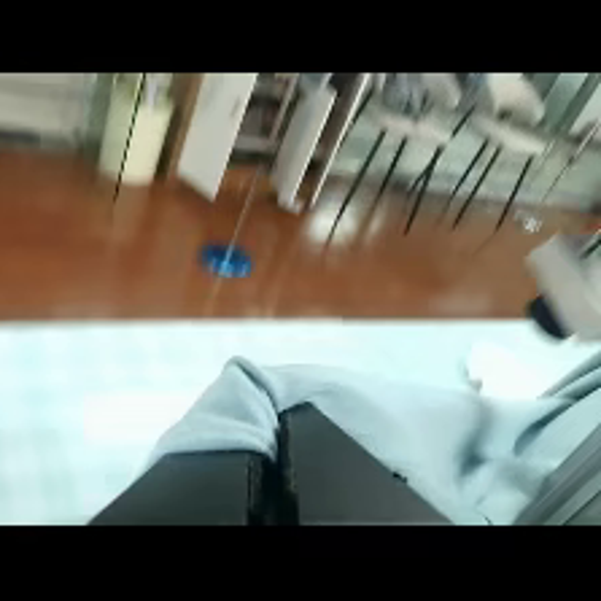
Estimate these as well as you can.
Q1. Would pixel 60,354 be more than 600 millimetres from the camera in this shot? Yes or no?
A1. Yes.

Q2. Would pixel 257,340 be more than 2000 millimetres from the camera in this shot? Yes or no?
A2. No.

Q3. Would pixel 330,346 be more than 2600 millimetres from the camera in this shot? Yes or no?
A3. No.

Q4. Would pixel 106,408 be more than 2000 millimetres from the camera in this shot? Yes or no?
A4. No.

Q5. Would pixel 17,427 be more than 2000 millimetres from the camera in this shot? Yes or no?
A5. No.

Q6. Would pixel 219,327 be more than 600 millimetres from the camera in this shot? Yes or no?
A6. Yes.

